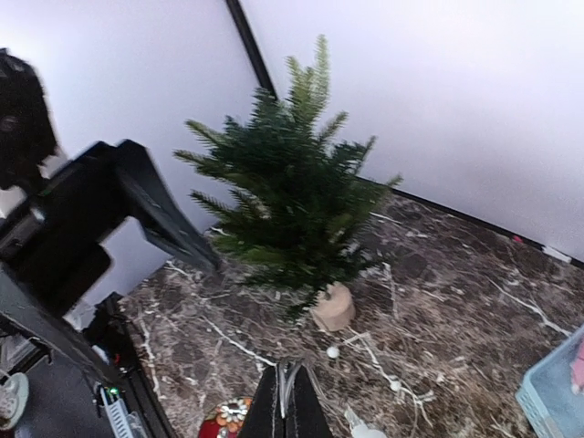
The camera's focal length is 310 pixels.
Can you tell how far the whole tree near (292, 202) is from the camera in meters? No need to be exact.
About 0.32 meters
The spot at (115, 119) is how far from the camera in meters? No need to be exact.
About 0.68 meters
Estimate how far from the lens the spot at (438, 111) is. (in meters) No need to be exact.
About 0.53 meters
Of the spot at (479, 315) and the spot at (316, 208), which one is farther from the camera?
The spot at (479, 315)
Please identify which of the spot at (142, 317) and the spot at (526, 377) is nearest the camera.
The spot at (526, 377)
What's the z-distance of the spot at (262, 195) from the camera in meters? No need to be exact.
About 0.31 meters
what is distance between the spot at (115, 119) and the whole tree near (292, 202)
(in meters) No need to be exact.
About 0.60 meters
